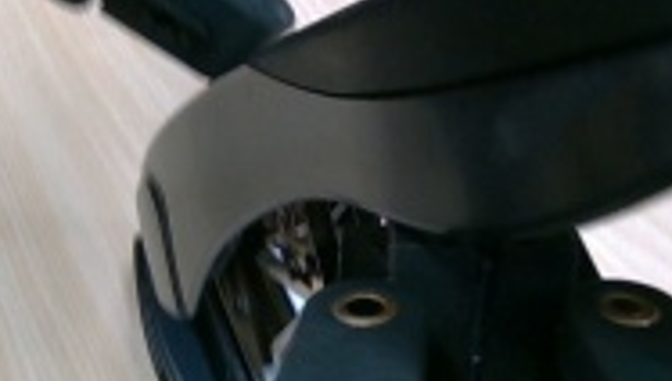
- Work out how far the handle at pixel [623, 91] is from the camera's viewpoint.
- About 2.3 inches from the camera.
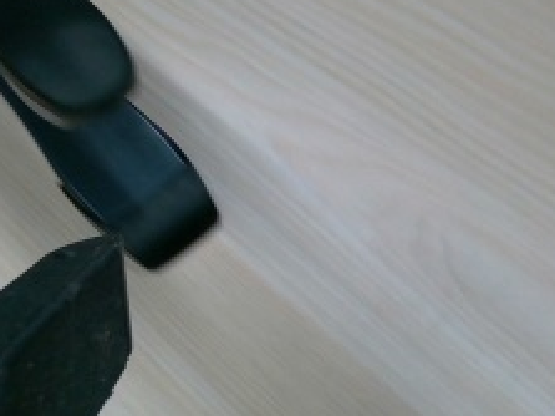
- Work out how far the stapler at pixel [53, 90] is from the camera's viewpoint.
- About 6.2 inches from the camera.
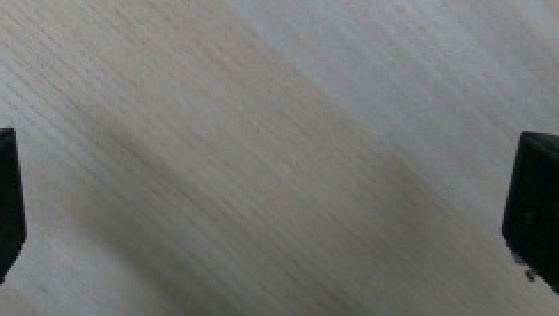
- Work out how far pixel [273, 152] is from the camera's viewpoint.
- About 4.6 inches from the camera.
